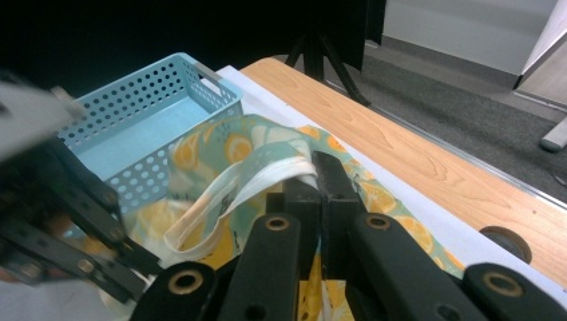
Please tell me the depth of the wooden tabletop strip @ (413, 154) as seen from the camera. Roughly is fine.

approximately 41 centimeters

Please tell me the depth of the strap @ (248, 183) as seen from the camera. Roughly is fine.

approximately 10 centimeters

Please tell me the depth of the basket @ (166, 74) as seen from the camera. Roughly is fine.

approximately 51 centimeters

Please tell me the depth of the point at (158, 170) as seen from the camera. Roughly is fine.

approximately 36 centimeters

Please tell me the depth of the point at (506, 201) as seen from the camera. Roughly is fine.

approximately 35 centimeters

